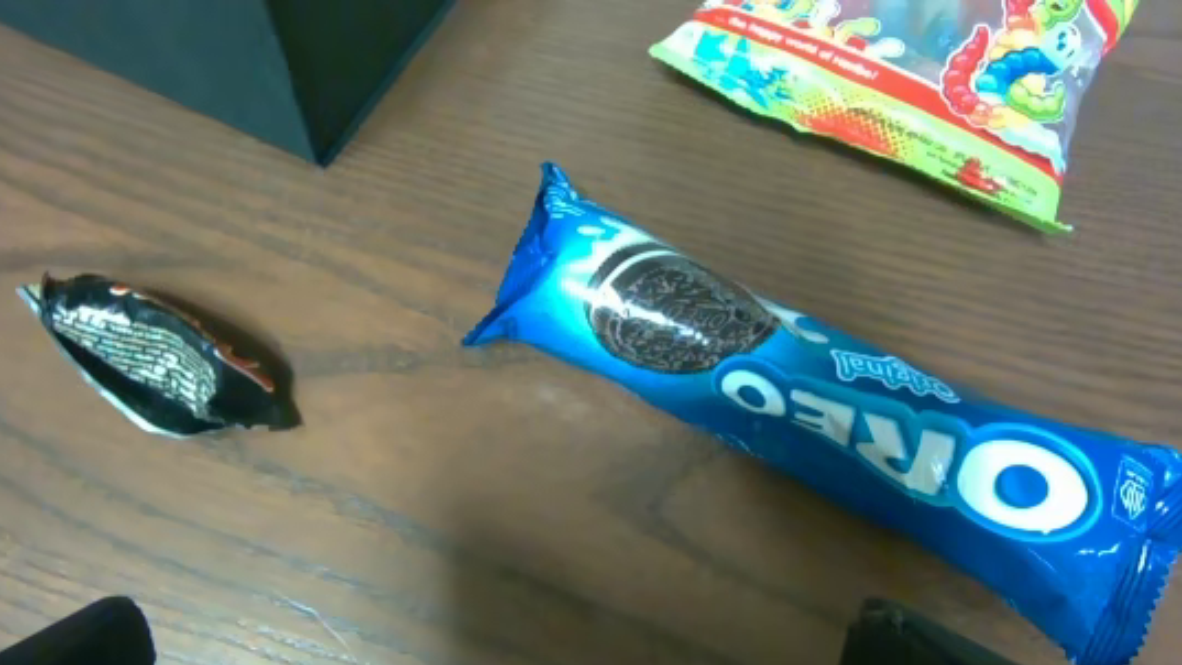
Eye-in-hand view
Operator: Estimate the physical length of the small dark wrapper at pixel (194,388) from the picture.
Robot: 7.7 centimeters
Operator: Tell me how far into the scene the blue Oreo pack sits, measured from the camera.
Robot: 16.2 centimeters
